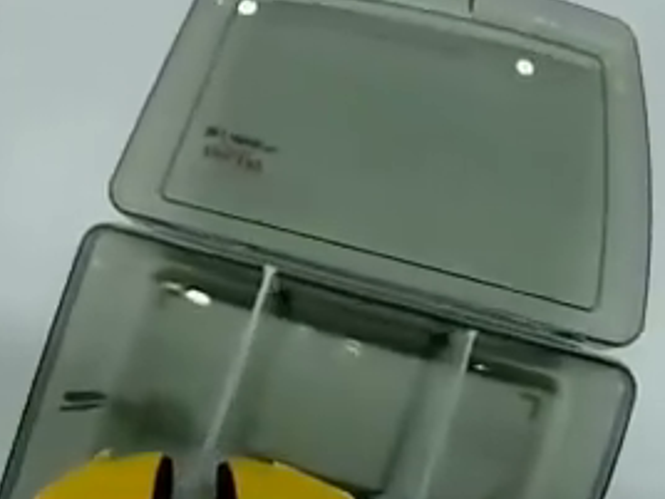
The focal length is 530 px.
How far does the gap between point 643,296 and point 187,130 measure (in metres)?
0.152

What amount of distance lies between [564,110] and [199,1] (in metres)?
0.135

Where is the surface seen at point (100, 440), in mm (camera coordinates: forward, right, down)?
(165, -79, 70)

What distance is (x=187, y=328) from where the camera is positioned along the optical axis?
0.573ft

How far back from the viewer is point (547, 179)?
0.159 metres

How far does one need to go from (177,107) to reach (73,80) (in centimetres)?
7.9

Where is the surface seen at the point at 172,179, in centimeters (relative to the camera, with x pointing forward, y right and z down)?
(15.7, -4.9, -2.2)

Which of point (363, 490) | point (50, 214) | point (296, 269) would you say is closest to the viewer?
point (296, 269)

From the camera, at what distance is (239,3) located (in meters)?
0.176

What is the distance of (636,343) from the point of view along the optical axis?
169 mm

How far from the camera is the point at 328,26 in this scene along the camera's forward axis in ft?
0.572

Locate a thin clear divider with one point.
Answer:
(232, 348)

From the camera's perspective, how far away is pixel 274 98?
0.167m

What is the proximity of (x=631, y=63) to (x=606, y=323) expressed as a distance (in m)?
0.092

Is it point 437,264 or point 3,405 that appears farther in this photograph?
point 3,405

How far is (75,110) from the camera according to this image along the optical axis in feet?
0.650

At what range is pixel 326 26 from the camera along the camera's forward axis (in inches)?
6.87
